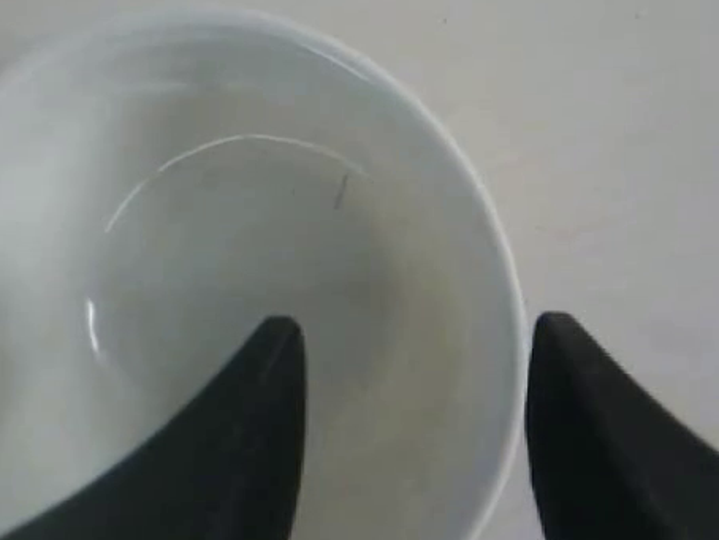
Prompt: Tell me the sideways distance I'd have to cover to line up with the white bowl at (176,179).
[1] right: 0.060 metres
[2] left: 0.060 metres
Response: [2] left: 0.060 metres

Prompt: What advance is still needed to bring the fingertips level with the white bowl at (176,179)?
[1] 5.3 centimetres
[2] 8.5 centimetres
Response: [2] 8.5 centimetres

